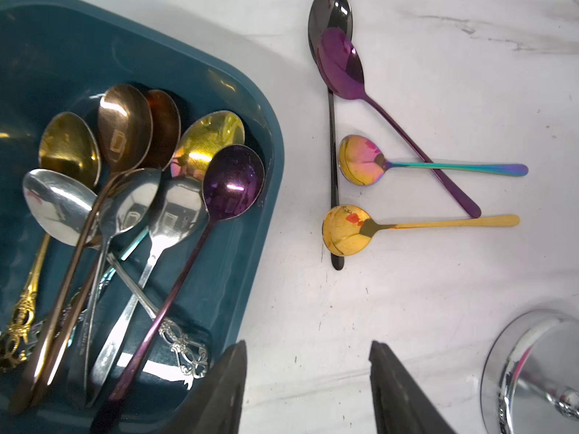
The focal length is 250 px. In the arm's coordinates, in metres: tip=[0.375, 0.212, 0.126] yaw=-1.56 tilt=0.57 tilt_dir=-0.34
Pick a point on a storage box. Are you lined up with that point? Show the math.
Storage box: pixel (23, 47)
Going straight down, the gripper lands at: (280, 292)
Error right in the picture ~ -0.144 m
Error up in the picture ~ 0.136 m
Picture right, in the arm's axes = (cos(yaw), sin(yaw)) = (cos(-1.56), sin(-1.56)) = (0.011, -1.000)
Picture up, in the arm's axes = (-sin(yaw), cos(yaw)) = (1.000, 0.011)
Move = error right * picture right + error up * picture up = -0.144 * (0.011, -1.000) + 0.136 * (1.000, 0.011) = (0.134, 0.145) m
New position = tip + move = (0.375, 0.212) + (0.134, 0.145) = (0.509, 0.357) m
Distance to move = sqrt(0.134**2 + 0.145**2) = 0.197 m
Lined up (within 0.02 m)? 0.197 >= 0.02, so no
